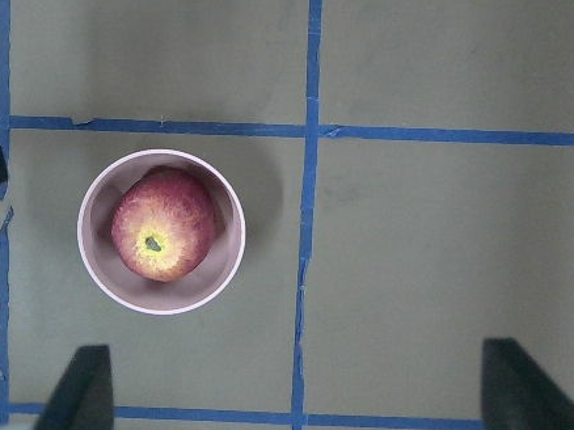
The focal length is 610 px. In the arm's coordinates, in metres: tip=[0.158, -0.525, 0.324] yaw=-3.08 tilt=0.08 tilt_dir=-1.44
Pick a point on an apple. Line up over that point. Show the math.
Apple: at (164, 216)
Spot straight below the gripper: (269, 200)
Offset right in the image ≈ -0.074 m
Offset up in the image ≈ 0.000 m
Image right, in the arm's axes = (cos(yaw), sin(yaw)) = (cos(-3.08), sin(-3.08)) = (-0.998, -0.062)
Image up, in the arm's axes = (-sin(yaw), cos(yaw)) = (0.062, -0.998)
Move = offset right · image right + offset up · image up = -0.074 · (-0.998, -0.062) + 0.000 · (0.062, -0.998) = (0.074, 0.005) m
New position = tip + move = (0.158, -0.525) + (0.074, 0.005) = (0.232, -0.520) m
Distance to move = √(0.074² + 0.005²) = 0.074 m
Lined up before moving (within 0.02 m)? 0.074 ≥ 0.02, so no
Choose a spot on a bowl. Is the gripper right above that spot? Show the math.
Bowl: at (138, 293)
Spot straight below the gripper: (269, 200)
Offset right in the image ≈ -0.099 m
Offset up in the image ≈ -0.060 m
Image right, in the arm's axes = (cos(yaw), sin(yaw)) = (cos(-3.08), sin(-3.08)) = (-0.998, -0.062)
Image up, in the arm's axes = (-sin(yaw), cos(yaw)) = (0.062, -0.998)
Move = offset right · image right + offset up · image up = -0.099 · (-0.998, -0.062) + (-0.060) · (0.062, -0.998) = (0.095, 0.066) m
New position = tip + move = (0.158, -0.525) + (0.095, 0.066) = (0.253, -0.459) m
Distance to move = √(0.095² + 0.066²) = 0.116 m
Lined up (within 0.02 m)? 0.116 ≥ 0.02, so no
